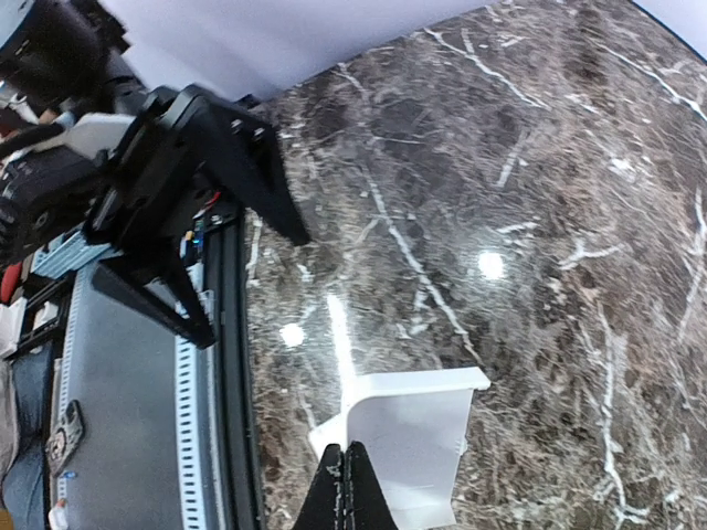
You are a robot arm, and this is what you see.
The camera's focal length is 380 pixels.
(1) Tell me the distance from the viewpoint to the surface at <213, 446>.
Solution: approximately 15.2 inches
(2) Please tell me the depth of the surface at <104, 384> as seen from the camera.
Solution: approximately 20.3 inches
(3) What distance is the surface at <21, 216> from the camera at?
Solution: approximately 3.9 inches
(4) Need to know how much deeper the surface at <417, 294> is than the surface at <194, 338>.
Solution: approximately 6.8 inches
